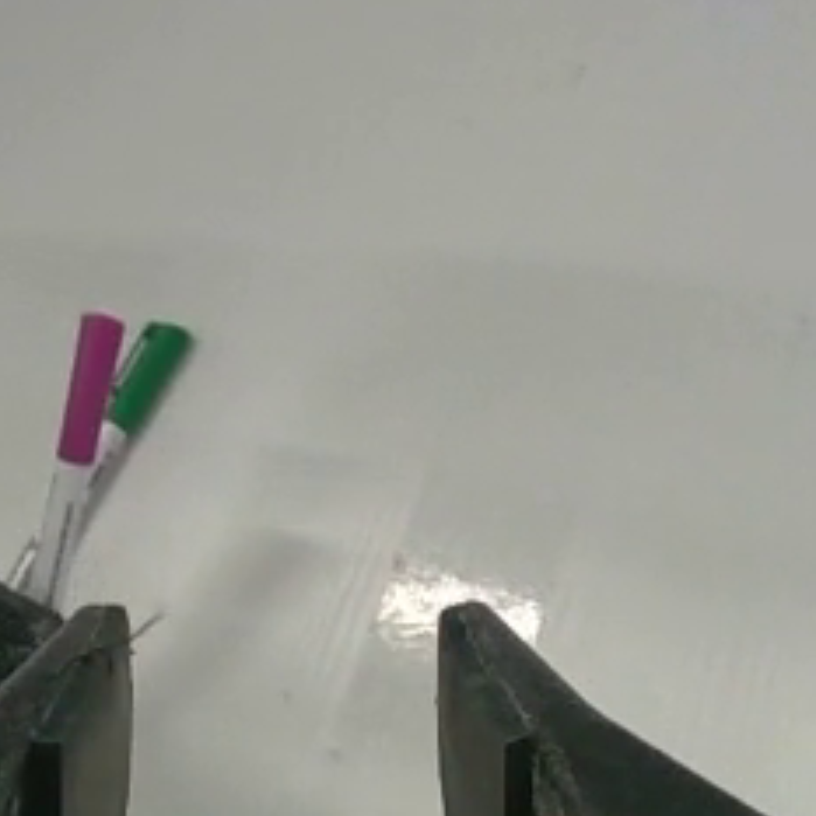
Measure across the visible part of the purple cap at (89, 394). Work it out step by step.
Actual size ≈ 5.0 cm
Edge pixels: (77, 465), (103, 316)
Size in pixels = √((103 − 77)² + (465 − 316)²) = 151 px
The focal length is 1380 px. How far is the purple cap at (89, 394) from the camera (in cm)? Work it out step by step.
Distance = focal length × actual size / size in pixels = 1380 × 5.0 / 151 = 45.7 cm
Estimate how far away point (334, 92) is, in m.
0.503
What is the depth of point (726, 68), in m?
0.443
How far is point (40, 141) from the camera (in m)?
0.551
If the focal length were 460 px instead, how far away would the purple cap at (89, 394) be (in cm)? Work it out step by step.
Distance = focal length × actual size / size in pixels = 460 × 5.0 / 151 = 15.2 cm
